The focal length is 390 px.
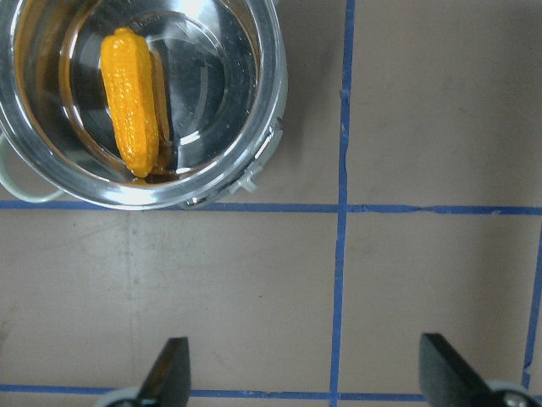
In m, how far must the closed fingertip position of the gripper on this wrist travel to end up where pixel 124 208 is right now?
0.221

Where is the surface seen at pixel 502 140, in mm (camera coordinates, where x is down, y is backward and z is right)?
(-68, -436, 253)

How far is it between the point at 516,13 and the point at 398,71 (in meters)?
0.138

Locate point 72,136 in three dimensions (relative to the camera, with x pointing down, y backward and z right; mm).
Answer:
(-62, -373, -195)

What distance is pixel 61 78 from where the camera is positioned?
1.219 ft

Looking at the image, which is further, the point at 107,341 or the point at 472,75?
the point at 107,341

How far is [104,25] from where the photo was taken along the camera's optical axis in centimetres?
38.4

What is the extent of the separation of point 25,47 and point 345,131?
1.032 ft

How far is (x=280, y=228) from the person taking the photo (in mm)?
456

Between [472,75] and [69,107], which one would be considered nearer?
[69,107]

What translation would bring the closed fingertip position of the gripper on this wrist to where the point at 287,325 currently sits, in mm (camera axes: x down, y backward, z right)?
(90, -313, 3)

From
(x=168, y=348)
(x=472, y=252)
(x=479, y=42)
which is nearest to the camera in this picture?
(x=168, y=348)

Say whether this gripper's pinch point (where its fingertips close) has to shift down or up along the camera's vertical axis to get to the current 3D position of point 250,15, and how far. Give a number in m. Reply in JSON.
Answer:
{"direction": "up", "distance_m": 0.208}

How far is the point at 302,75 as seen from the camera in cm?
43.1

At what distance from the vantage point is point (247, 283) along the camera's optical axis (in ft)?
1.528

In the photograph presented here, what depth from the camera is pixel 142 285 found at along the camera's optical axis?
0.468 meters

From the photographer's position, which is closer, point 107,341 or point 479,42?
point 479,42

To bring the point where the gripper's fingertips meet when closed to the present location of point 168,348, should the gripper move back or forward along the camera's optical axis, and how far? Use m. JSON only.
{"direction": "back", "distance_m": 0.025}

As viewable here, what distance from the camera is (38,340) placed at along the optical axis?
480 millimetres

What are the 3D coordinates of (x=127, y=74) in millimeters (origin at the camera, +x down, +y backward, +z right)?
(-113, -349, -133)

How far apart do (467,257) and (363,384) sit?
0.199 m

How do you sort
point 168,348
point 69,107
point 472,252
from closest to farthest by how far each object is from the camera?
point 168,348
point 69,107
point 472,252

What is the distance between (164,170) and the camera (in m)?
0.396

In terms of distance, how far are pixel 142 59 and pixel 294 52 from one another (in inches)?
6.38

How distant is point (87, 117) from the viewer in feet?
1.297

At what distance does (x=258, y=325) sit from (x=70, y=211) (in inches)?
10.21

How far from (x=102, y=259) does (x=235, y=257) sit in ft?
0.519
